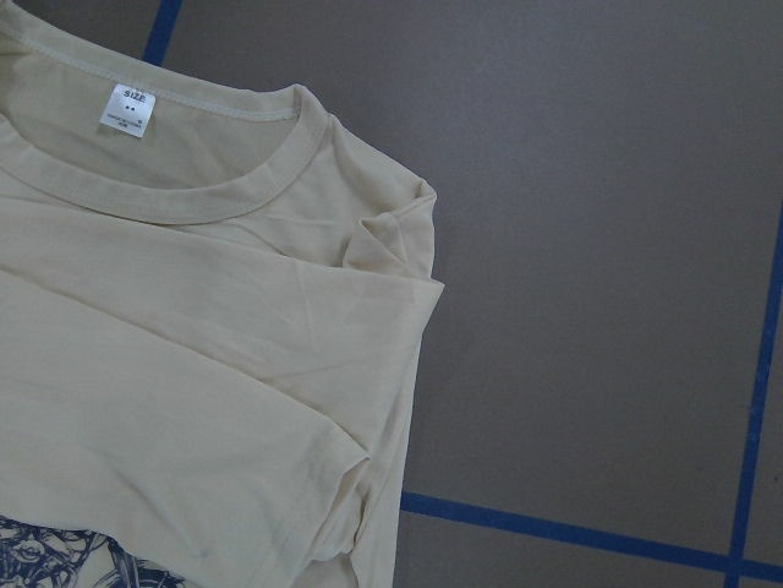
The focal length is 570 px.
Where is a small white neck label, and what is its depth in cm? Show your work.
Location: (129, 107)
Edges: (108, 101), (149, 117)
Span in pixels = √((149 - 108)² + (117 - 101)²) = 44 px
Real span ≈ 2.2 cm
Distance = focal length × real span / span in pixels = 570 × 2.2 / 44 = 28.5 cm
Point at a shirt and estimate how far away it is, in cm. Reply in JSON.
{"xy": [222, 293], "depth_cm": 29.7}
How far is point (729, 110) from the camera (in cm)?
37.2
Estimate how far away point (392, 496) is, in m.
0.299
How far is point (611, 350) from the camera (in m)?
0.338
